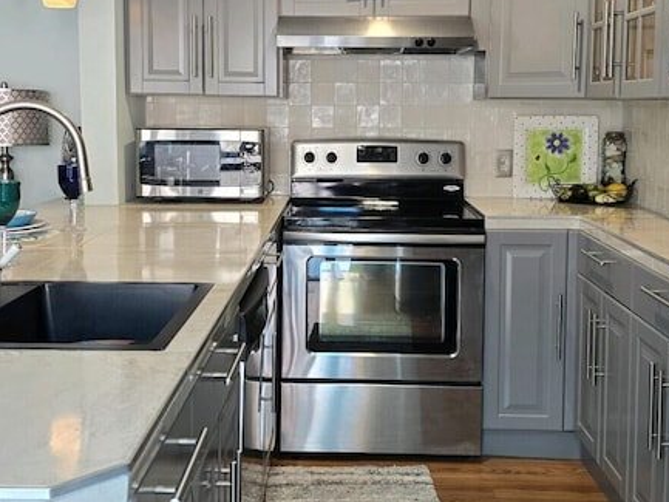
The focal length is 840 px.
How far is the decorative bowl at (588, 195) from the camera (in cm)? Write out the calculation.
Edge pixels: (552, 193), (634, 193)
Real size ≈ 33.8 cm
Apparent size = 634 − 552 = 82 px
Distance = focal length × real size / apparent size = 840 × 33.8 / 82 = 346.2 cm
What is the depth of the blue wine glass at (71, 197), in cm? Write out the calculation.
Edge pixels: (67, 160), (77, 228)
Real size ≈ 22.0 cm
Apparent size = √((77 − 67)² + (228 − 160)²) = 69 px
Distance = focal length × real size / apparent size = 840 × 22.0 / 69 = 267.8 cm
